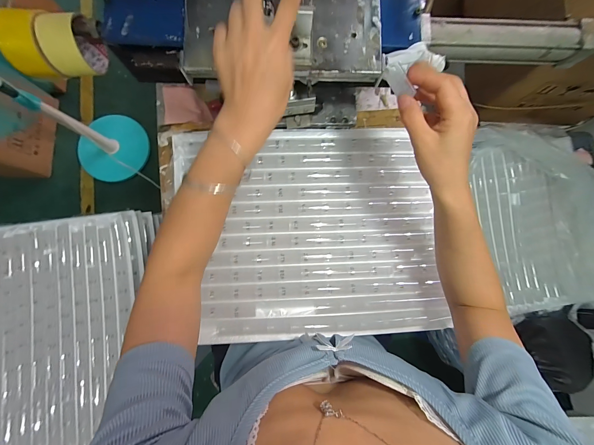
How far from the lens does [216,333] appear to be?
1.355ft

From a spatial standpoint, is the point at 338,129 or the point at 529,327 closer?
the point at 338,129

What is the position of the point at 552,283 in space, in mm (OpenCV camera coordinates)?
(690, 165, 701)

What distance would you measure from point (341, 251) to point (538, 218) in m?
0.66

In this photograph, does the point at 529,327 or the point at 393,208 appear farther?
the point at 529,327

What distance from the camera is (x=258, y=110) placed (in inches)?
9.44

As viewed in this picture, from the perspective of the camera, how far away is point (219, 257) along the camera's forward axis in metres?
0.41

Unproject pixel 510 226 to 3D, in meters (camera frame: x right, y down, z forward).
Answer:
(0.580, 0.011, 0.703)

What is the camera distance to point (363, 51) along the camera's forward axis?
1.091ft

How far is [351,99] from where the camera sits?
0.45m

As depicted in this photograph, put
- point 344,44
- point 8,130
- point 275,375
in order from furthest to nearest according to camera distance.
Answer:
point 8,130 → point 344,44 → point 275,375

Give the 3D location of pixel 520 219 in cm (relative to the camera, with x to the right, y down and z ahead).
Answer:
(60.8, -0.9, 70.6)

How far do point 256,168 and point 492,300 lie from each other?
0.37m

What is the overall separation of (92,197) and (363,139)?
1.13 metres

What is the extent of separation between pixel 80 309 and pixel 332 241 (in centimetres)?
52.2

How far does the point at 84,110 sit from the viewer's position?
1.09m

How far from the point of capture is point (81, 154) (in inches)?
40.81

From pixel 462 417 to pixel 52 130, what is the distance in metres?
1.50

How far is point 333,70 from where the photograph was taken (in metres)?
0.33

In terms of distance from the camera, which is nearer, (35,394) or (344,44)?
(344,44)

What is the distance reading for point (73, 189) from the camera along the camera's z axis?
106.6 centimetres

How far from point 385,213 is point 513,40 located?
324 mm

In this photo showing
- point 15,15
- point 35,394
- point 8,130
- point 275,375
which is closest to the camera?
point 275,375
